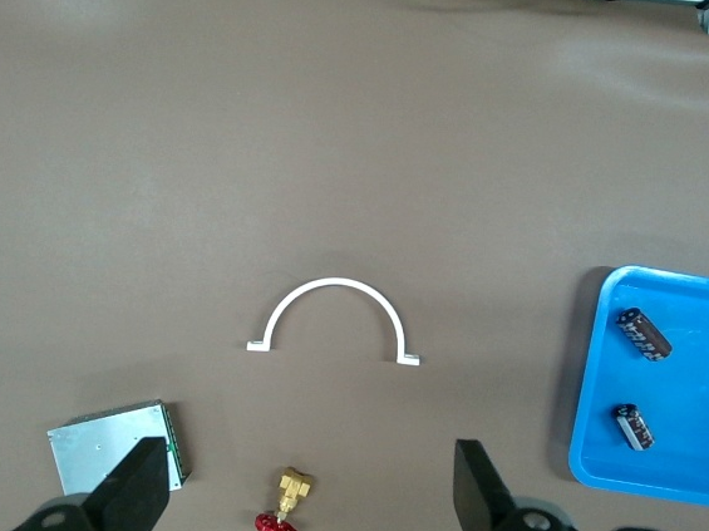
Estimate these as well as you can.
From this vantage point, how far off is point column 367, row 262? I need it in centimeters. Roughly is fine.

Its depth is about 58 cm.

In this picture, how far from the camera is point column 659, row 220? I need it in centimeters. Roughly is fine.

Roughly 60 cm from the viewpoint.

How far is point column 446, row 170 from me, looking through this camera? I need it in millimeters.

It's about 582 mm away.

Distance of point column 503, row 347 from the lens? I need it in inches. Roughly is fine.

About 23 in from the camera.

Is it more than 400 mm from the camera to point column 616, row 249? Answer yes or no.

Yes.

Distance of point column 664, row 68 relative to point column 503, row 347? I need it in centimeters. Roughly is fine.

Roughly 38 cm.

